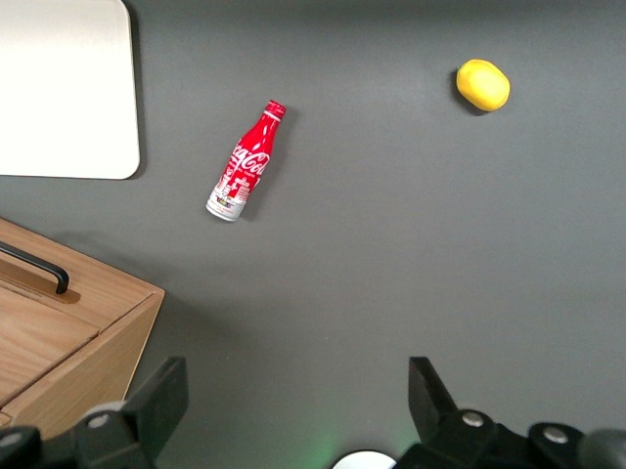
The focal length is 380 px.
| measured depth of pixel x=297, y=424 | 69.0 centimetres. |
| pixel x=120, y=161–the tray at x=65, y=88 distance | 13.3 centimetres. |
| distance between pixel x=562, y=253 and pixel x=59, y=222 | 82.6 centimetres. |
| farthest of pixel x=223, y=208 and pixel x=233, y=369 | Pixel x=233, y=369. |
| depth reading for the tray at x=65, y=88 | 56.9 centimetres. |
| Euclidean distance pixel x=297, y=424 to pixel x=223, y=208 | 42.3 centimetres. |
